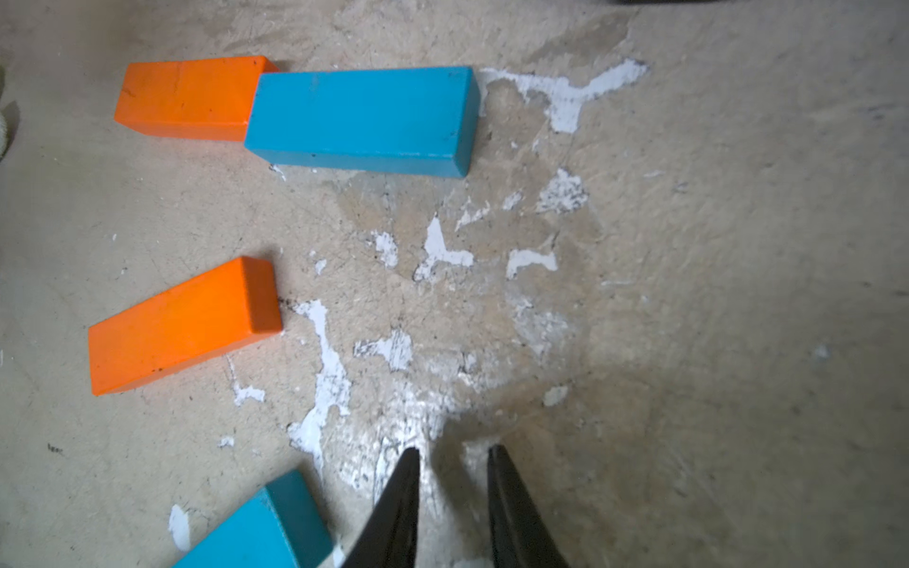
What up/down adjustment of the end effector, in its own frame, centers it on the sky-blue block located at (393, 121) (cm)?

8.5 centimeters up

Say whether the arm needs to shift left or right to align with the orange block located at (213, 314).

left

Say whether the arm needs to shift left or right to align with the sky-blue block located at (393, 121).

left

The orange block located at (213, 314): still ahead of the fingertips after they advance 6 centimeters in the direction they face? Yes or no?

no

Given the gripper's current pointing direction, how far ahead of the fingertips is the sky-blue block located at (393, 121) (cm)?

approx. 5.5 centimeters

